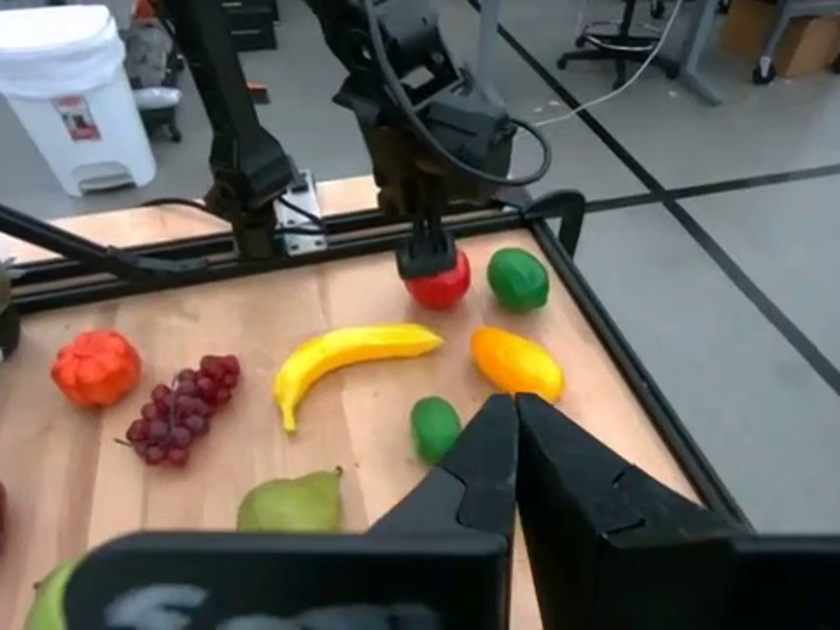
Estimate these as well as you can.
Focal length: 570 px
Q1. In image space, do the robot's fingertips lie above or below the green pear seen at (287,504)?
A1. above

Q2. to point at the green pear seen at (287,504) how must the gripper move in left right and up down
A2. 14.1 centimetres left, 23.3 centimetres down

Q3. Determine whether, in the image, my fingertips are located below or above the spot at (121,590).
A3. above

